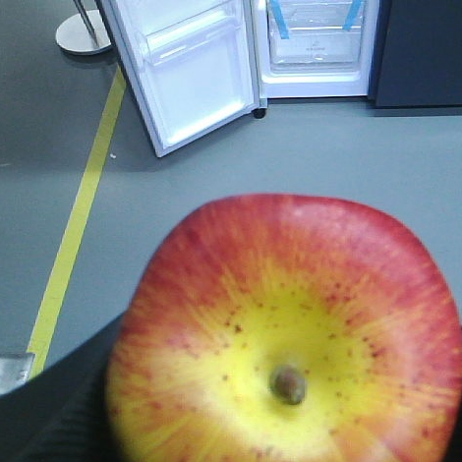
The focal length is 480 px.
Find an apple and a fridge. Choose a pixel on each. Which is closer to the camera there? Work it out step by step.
Apple: at (290, 339), depth ≈ 8.9 cm
Fridge: at (204, 63), depth ≈ 135.8 cm
Depths: 8.9 < 135.8
Closer: apple
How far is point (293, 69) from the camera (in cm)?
163.3
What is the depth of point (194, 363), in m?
0.083
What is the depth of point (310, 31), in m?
1.516
